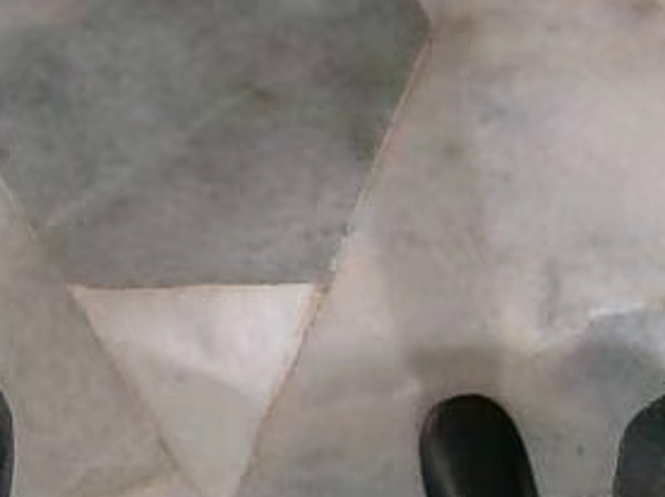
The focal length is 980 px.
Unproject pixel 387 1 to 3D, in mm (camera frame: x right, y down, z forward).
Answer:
(36, -165, 682)

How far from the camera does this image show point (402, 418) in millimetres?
655

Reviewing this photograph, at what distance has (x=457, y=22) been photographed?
0.680 meters

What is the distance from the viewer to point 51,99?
67.9 cm

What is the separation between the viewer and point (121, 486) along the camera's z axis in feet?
2.152

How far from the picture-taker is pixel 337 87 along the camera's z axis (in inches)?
26.59

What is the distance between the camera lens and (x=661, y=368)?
65.4 cm

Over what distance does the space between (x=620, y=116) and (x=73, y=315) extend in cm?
38.9

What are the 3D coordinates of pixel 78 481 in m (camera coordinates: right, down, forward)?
(-0.175, 0.161, 0.657)

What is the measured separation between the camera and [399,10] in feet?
2.235

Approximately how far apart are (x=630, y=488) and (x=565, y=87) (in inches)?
23.28

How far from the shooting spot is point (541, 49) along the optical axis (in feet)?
2.223

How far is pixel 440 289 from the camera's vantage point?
66.2cm

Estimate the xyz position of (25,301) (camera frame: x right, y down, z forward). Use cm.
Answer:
(-21.3, 3.6, 66.8)

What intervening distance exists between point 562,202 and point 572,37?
110 mm

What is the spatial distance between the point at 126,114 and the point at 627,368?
37.6 cm

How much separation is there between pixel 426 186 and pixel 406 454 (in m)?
0.180

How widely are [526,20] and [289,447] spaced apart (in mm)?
325
